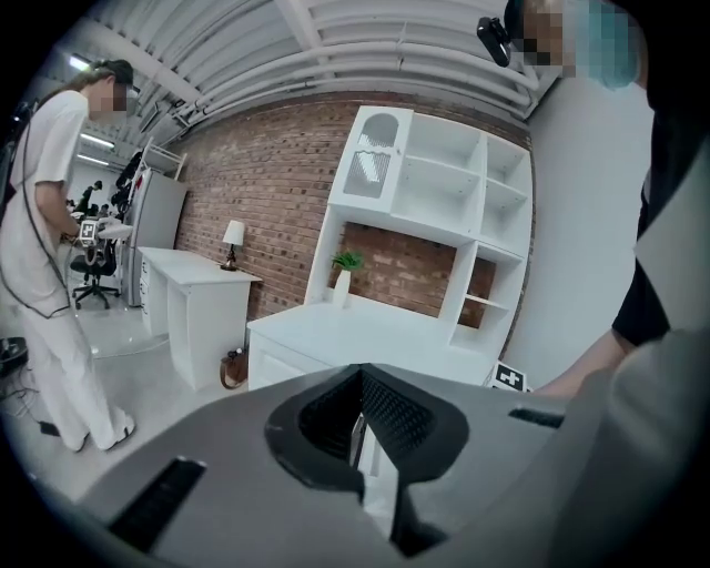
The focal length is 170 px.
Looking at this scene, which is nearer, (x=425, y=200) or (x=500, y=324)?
(x=500, y=324)

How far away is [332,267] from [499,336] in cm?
103.0

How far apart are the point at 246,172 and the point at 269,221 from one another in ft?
2.085

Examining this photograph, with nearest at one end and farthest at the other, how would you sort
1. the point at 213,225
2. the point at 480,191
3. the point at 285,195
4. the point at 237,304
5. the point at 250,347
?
the point at 250,347, the point at 480,191, the point at 237,304, the point at 285,195, the point at 213,225

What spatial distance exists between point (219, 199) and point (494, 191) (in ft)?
7.375

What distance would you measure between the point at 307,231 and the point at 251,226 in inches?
21.83

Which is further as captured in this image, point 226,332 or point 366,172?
point 226,332

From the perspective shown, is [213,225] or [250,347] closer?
[250,347]

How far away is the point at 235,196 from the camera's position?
4.157 feet

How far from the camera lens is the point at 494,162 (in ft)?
2.506

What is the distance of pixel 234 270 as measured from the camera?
1183 mm

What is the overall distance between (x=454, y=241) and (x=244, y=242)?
1.542 metres

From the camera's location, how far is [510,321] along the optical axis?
0.630 meters

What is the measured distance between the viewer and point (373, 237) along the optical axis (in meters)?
1.049

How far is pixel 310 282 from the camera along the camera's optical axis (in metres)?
0.809

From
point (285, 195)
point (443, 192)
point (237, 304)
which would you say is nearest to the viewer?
point (443, 192)

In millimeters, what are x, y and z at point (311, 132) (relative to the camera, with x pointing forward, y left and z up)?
(1108, 380, 1260)

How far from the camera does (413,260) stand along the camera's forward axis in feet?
3.318

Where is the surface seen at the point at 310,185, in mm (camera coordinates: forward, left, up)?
(1125, 345, 717)

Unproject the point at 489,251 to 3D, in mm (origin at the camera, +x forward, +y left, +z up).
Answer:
(683, -647, 149)

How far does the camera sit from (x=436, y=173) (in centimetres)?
74.5

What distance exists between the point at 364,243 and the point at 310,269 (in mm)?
418

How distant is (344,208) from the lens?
2.562 feet
